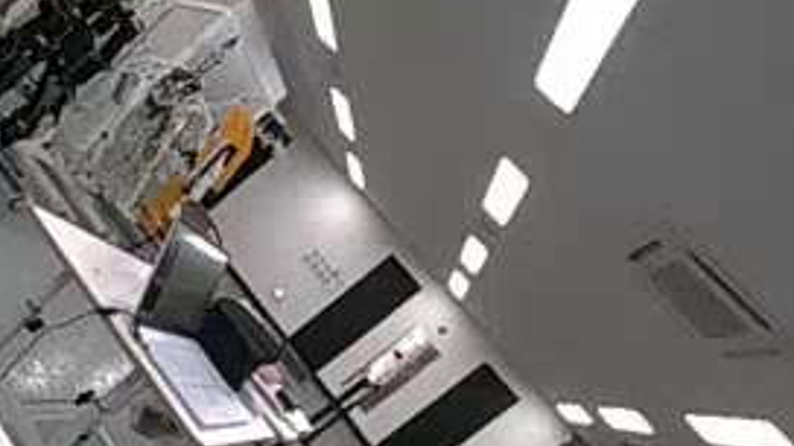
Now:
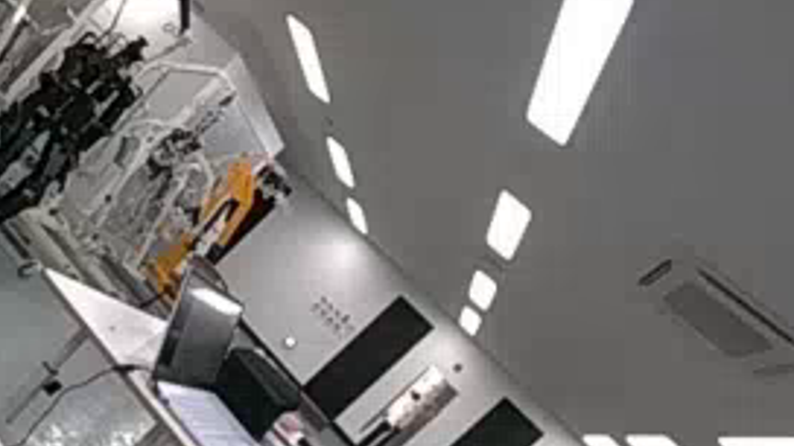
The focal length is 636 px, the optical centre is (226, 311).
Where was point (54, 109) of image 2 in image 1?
[52, 38]
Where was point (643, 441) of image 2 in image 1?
[613, 413]
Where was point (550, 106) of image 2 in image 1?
[559, 73]
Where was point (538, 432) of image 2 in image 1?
[514, 398]
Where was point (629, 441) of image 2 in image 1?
[600, 412]
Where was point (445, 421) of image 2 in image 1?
[424, 381]
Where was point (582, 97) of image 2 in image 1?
[591, 66]
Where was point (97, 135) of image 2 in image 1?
[96, 69]
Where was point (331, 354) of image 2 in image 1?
[318, 308]
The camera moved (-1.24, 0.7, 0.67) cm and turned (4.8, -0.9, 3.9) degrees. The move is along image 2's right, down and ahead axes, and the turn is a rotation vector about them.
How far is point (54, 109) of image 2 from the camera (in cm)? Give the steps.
Match in image 1: (52, 38)
Lens distortion: small
With the camera's turn undone = (52, 38) rotated by (-4.8, 0.9, -3.9) degrees = (52, 112)
Shift in y = 112 - 109 = 3 px, too small to triangulate
Estimated depth: about 317.3 cm
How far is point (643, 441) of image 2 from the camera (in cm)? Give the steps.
Match in image 1: (613, 413)
Lens distortion: small
With the camera's turn undone = (613, 413) rotated by (-4.8, 0.9, -3.9) degrees = (641, 442)
Shift in x = 641 - 643 = -2 px, too small to triangulate
Estimated depth: about 664.3 cm
